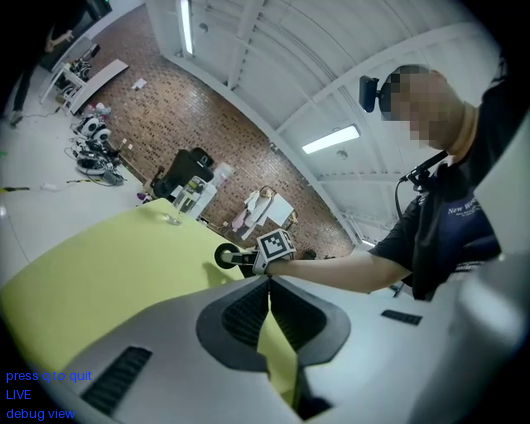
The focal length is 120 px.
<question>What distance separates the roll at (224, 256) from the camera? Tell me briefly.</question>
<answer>I'd estimate 0.35 m.</answer>
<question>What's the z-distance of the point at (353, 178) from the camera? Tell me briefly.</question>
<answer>About 2.31 m from the camera.</answer>
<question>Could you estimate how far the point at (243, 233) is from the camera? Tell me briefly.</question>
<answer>It's 2.40 m away.</answer>
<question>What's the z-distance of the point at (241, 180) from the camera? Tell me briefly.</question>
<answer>The point at (241, 180) sits about 2.53 m away.</answer>
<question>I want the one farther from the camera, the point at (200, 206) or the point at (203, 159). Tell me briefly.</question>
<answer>It's the point at (200, 206).</answer>
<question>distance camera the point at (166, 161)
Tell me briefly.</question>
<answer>About 1.95 m.</answer>
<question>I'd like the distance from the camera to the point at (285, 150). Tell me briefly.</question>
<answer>2.70 m.</answer>
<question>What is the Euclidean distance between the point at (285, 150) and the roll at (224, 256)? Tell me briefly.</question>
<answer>Straight line: 2.89 m.</answer>
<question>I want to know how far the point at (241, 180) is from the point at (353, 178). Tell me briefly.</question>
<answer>Close to 2.37 m.</answer>
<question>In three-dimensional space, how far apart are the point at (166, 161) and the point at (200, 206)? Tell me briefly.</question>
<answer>Close to 1.19 m.</answer>
